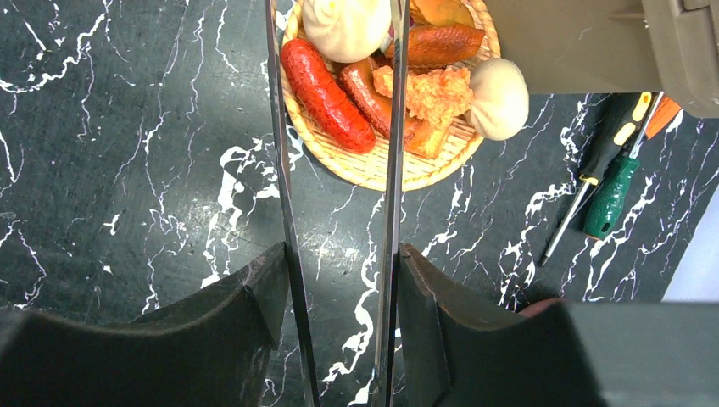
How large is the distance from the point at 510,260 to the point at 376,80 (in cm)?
23.6

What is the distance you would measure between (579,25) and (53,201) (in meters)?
0.366

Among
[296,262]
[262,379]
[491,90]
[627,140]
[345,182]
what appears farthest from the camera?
[627,140]

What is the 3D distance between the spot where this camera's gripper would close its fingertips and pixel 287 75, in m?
0.143

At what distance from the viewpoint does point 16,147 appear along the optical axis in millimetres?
240

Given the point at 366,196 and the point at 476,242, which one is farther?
the point at 476,242

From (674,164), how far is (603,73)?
27.5 centimetres

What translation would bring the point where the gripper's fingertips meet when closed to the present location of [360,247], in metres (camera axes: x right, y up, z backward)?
(0.008, -0.018, -0.176)

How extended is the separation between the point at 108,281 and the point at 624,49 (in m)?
0.376

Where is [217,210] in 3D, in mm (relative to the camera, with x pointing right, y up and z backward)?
(-110, -3, -284)

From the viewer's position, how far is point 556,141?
1.181 ft

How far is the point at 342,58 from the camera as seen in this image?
0.239 metres

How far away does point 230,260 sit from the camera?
29.5cm

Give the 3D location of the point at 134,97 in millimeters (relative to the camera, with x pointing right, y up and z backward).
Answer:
(-156, 76, -252)

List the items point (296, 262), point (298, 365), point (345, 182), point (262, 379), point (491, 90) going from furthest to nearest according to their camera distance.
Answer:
1. point (298, 365)
2. point (345, 182)
3. point (491, 90)
4. point (296, 262)
5. point (262, 379)

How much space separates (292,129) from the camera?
287 mm

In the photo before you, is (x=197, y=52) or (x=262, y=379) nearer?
(x=262, y=379)

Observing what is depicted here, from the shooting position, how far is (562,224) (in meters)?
0.377

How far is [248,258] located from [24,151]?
16.4 cm

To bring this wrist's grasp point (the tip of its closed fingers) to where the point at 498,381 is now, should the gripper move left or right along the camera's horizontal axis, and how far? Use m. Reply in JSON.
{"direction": "right", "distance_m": 0.026}

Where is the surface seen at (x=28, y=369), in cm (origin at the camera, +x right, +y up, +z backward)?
(-3.1, -1.5, -3.4)

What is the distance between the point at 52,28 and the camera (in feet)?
0.759

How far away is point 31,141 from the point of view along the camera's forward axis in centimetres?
24.1

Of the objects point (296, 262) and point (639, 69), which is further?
point (639, 69)

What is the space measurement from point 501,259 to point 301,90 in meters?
0.259

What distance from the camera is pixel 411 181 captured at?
0.980 ft

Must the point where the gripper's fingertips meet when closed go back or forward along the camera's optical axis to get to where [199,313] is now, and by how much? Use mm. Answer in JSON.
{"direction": "back", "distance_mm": 73}
